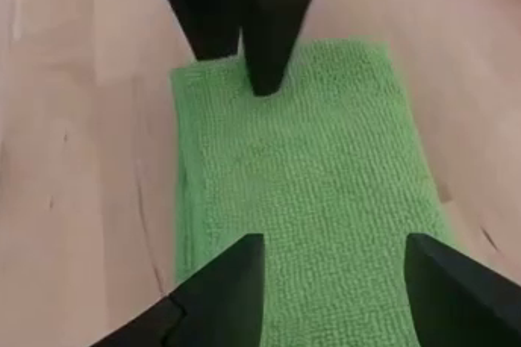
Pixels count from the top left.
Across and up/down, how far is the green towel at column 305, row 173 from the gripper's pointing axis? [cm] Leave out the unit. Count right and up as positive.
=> [-0.8, -2.1]
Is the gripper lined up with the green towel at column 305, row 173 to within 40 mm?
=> Yes.
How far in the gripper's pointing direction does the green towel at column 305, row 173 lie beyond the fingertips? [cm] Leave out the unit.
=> 10.0
